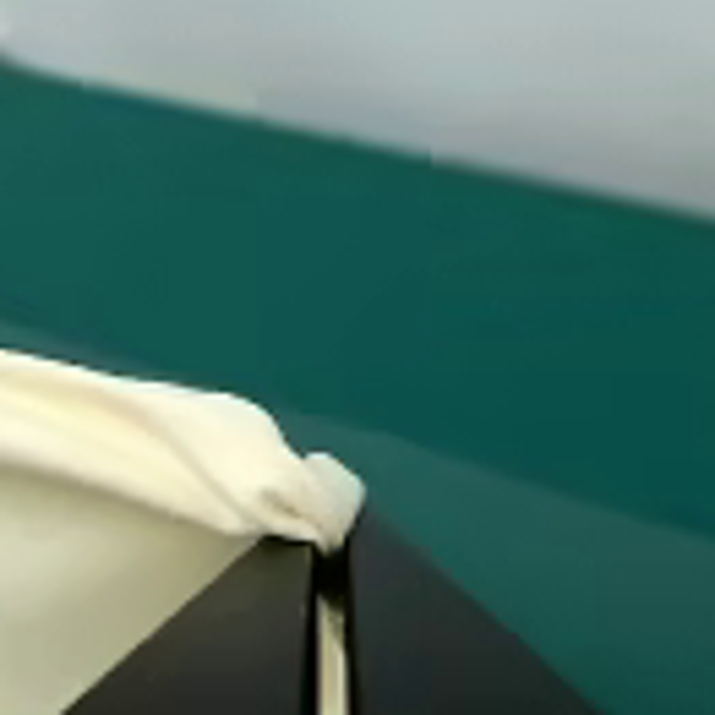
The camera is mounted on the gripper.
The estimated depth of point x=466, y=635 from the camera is 0.126 m.
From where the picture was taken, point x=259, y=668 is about 0.116 m away.
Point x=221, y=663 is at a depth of 0.117 m.
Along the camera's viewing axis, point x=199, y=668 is 0.115 m out.
